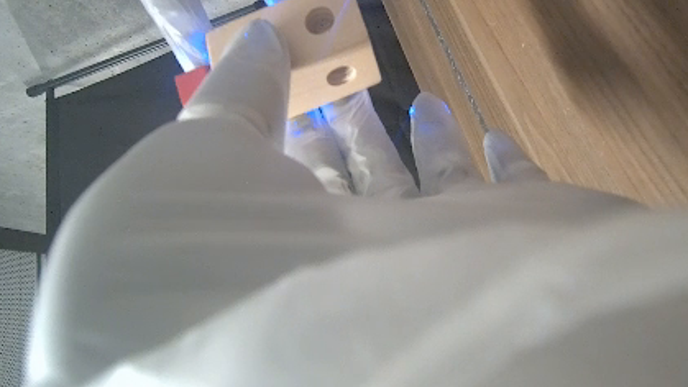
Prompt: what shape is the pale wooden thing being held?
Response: a rectangular block

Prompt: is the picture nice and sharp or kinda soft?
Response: it's kinda soft and a bit hazy, especially up close.

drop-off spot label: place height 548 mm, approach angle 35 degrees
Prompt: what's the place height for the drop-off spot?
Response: the place height is 548 mm.

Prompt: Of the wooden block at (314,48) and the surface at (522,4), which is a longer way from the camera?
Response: the surface at (522,4)

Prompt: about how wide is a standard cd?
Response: a standard cd is about 12 cm across.

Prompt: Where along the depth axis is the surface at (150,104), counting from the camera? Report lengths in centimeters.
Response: roughly 89.5cm

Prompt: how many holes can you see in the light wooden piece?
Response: you can see two holes in it.

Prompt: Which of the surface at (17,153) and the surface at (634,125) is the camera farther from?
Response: the surface at (17,153)

